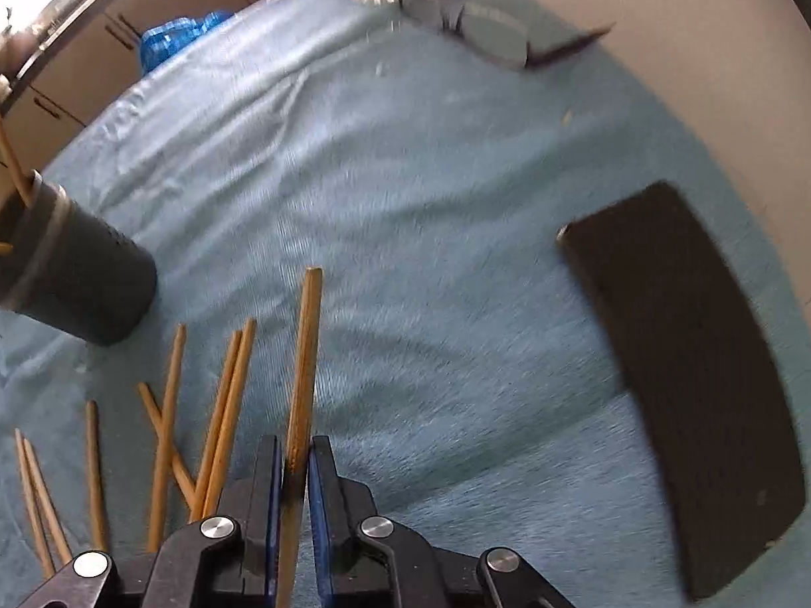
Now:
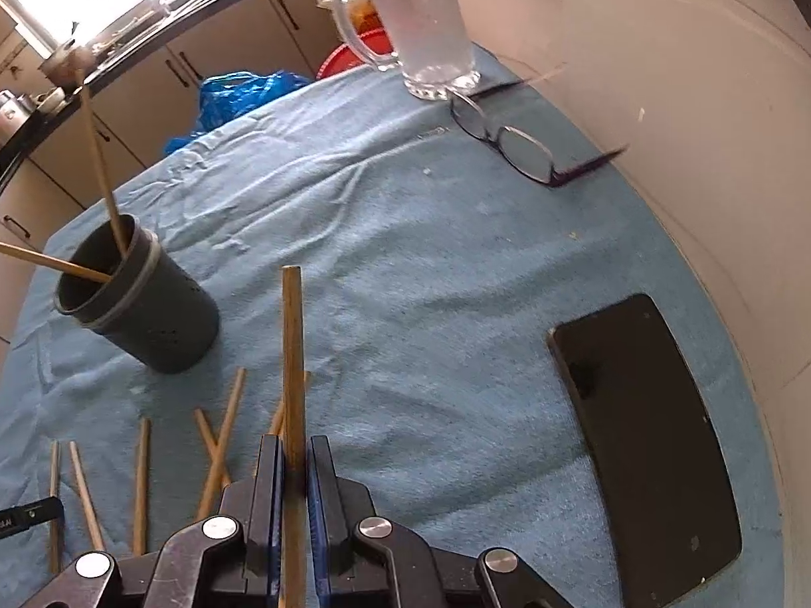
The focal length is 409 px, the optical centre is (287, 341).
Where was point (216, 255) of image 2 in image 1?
[151, 204]
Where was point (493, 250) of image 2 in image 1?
[471, 143]
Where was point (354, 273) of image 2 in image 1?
[303, 193]
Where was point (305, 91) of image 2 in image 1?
[240, 20]
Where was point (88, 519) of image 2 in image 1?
[50, 523]
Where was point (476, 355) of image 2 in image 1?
[467, 272]
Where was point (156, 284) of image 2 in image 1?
[70, 245]
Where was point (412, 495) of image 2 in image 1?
[403, 466]
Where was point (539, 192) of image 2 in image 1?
[517, 77]
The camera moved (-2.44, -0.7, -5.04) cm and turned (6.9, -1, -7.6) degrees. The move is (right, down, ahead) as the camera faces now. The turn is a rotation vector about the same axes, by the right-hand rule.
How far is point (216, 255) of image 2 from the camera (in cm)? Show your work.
Same point in image 1: (151, 204)
Lens distortion: too large to triangulate
Depth ≈ 35.0 cm
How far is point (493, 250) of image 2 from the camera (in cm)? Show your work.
Same point in image 1: (471, 143)
Lens distortion: too large to triangulate
Depth ≈ 23.3 cm
